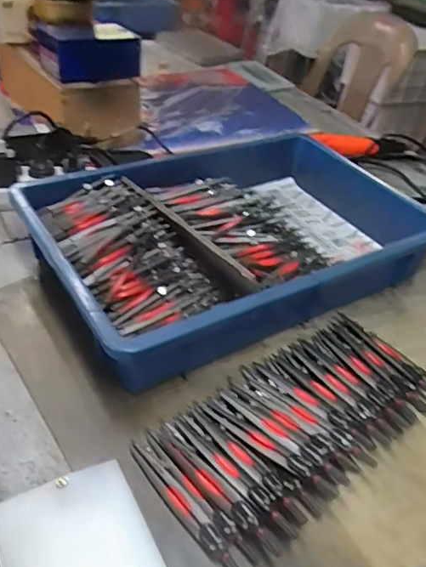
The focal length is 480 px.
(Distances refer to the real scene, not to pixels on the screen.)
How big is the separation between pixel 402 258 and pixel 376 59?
1.01 m

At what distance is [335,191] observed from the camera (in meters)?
0.72

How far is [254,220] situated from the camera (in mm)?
546

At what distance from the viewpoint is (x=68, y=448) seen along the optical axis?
1.263ft

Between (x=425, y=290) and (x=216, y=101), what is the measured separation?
628 mm

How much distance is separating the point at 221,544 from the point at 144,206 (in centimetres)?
33.0

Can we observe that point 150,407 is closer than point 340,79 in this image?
Yes

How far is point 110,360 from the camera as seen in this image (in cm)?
38.2

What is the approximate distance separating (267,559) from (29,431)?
0.21 metres

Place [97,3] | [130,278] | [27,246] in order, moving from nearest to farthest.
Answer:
[130,278] → [27,246] → [97,3]

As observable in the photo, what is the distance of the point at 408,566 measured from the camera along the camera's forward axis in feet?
1.10

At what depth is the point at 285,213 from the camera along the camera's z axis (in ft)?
1.85

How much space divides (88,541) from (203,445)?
0.11 metres

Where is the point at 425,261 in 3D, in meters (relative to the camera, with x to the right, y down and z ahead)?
(0.272, -0.028, 0.617)

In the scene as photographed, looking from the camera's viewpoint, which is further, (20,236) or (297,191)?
(297,191)

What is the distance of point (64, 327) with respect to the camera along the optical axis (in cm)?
48.2

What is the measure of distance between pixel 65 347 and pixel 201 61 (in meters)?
0.95

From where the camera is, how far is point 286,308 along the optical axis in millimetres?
454

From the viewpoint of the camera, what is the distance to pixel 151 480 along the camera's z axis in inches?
14.42

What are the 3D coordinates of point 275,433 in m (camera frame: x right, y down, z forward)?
(0.051, 0.123, 0.389)

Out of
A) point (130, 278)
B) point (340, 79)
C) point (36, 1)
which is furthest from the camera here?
point (340, 79)

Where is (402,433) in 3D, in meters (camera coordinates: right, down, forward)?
(0.165, 0.130, 0.414)
